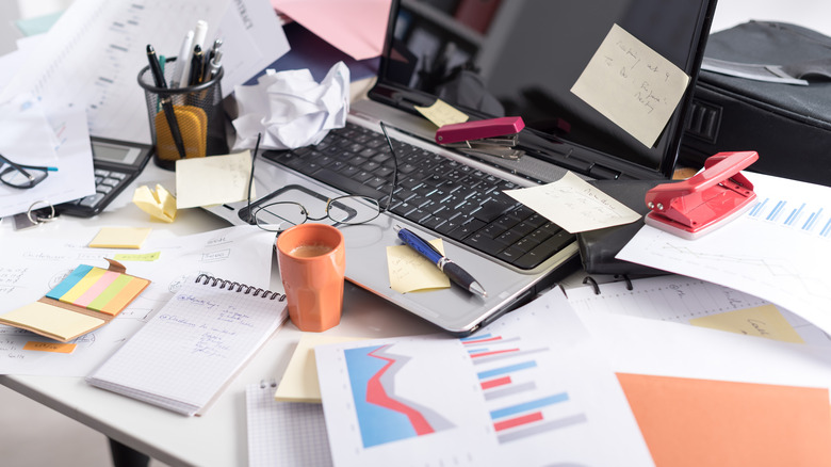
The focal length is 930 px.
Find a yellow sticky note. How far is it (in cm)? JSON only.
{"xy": [632, 85], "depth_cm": 84.3}
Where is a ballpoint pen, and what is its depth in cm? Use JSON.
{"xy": [165, 100], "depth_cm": 90.2}
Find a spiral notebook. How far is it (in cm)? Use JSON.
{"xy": [193, 344], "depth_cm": 71.1}
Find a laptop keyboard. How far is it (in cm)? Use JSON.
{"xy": [432, 194], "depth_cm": 85.6}
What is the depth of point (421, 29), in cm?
99.0
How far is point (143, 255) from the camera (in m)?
0.811
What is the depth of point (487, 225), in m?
0.806
